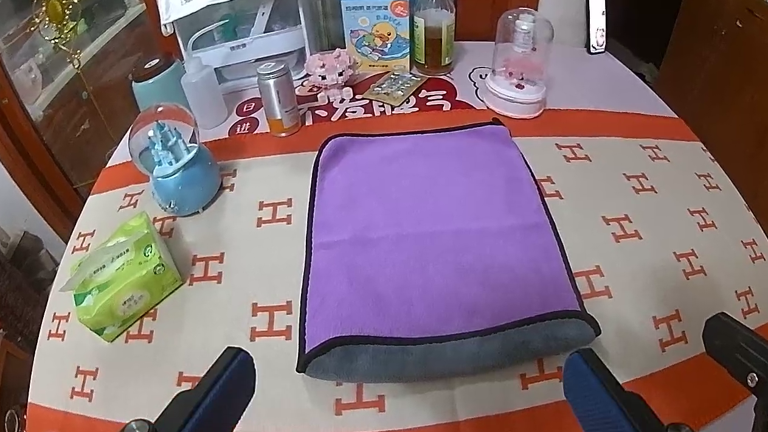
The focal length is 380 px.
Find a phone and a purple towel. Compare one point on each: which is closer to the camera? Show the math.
Phone: at (595, 0), depth ≈ 66.4 cm
Purple towel: at (439, 269), depth ≈ 39.7 cm
Comparison: 39.7 < 66.4
Closer to the camera: purple towel
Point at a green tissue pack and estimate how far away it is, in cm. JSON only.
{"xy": [128, 274], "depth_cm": 32.8}
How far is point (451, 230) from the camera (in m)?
0.427
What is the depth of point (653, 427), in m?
0.067
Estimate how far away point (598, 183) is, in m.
0.480
